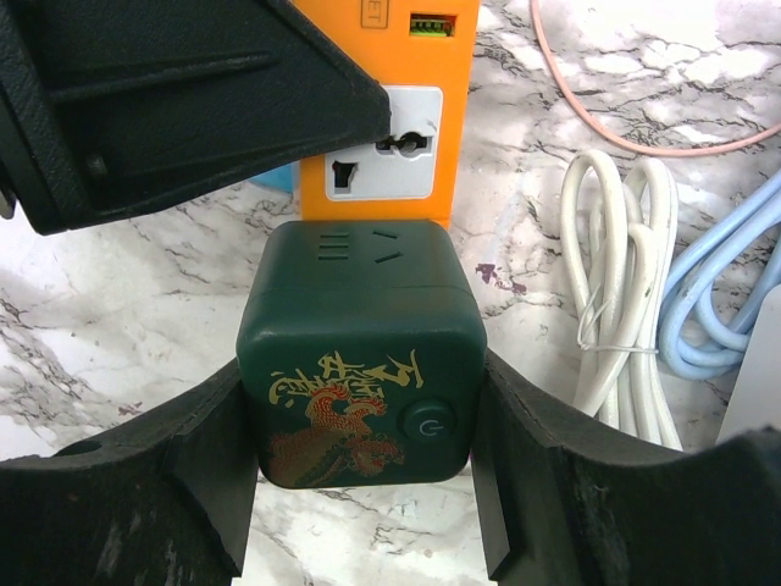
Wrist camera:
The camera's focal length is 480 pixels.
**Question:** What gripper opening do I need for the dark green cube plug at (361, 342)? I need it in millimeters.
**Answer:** About 54 mm, judging by the image.

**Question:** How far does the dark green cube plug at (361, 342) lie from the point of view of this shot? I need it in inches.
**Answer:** Roughly 4.0 in from the viewpoint.

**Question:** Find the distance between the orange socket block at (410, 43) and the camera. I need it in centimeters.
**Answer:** Roughly 12.6 cm from the viewpoint.

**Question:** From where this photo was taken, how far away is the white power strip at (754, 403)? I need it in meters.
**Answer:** It's about 0.179 m away.

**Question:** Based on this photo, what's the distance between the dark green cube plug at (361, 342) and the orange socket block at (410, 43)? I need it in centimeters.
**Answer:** 8.2 cm

